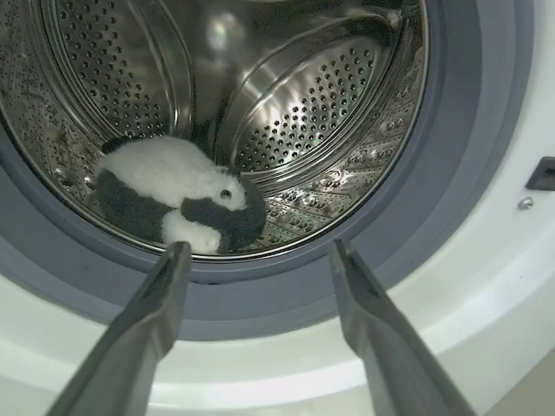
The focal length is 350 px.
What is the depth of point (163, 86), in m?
0.520
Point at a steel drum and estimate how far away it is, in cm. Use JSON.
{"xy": [312, 105], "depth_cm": 56.0}
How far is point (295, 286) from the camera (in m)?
0.291
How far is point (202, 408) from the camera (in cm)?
32.2
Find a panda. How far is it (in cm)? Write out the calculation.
Position in the image: (164, 176)
Opposite edges: (93, 171), (266, 216)
Size in the image = sqrt((266 - 93)^2 + (216 - 171)^2) = 179 px
True size ≈ 20.7 cm
Distance from the camera = focal length * true size / size in the image = 350 * 20.7 / 179 = 40.5 cm
